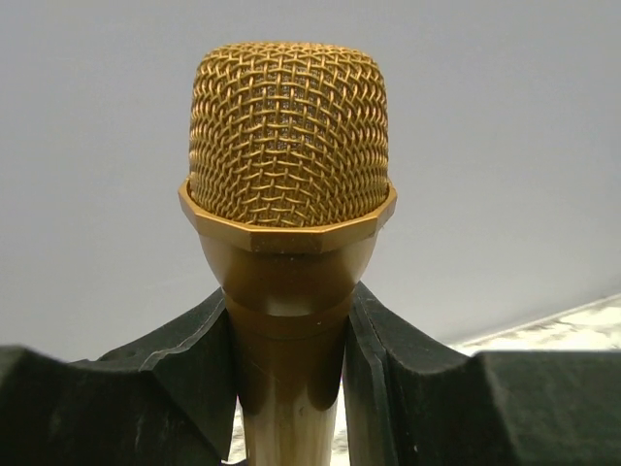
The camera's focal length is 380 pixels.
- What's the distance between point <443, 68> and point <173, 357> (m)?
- 0.376 m
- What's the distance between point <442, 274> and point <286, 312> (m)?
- 0.458 m
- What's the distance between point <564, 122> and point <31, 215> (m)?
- 0.556 m
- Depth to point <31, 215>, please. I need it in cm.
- 33.0 cm
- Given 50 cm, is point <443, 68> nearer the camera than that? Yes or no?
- yes
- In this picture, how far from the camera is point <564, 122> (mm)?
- 430 mm
